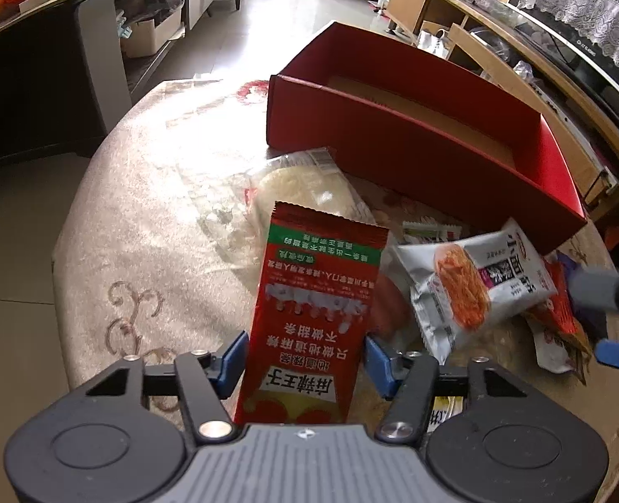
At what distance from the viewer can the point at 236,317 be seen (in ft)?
0.560

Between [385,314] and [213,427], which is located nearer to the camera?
[213,427]

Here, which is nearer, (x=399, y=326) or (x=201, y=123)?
(x=399, y=326)

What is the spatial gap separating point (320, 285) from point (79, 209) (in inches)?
7.86

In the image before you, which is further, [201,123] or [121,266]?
[201,123]

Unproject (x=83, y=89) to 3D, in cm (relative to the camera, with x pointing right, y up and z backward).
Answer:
(-32.4, 24.0, -31.0)

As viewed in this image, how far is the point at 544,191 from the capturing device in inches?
7.18

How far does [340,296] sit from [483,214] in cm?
17.3

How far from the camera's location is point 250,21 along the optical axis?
111.9cm

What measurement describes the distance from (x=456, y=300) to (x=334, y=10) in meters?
1.969

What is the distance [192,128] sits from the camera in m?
0.243

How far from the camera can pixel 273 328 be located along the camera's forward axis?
0.398 feet

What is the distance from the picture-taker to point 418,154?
0.667 ft

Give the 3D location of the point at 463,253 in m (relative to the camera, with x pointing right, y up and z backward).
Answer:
(0.087, 0.000, -0.160)

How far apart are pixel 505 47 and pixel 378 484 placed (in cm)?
91.3

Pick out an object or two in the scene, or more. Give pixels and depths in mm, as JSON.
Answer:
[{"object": "white noodle snack bag", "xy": [469, 284], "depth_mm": 150}, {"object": "red snack packet", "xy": [315, 302], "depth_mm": 123}, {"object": "patterned cloth", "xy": [158, 226], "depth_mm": 191}, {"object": "open red box", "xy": [386, 127], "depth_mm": 194}]

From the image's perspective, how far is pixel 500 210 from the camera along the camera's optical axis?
0.703 feet

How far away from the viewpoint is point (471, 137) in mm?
313
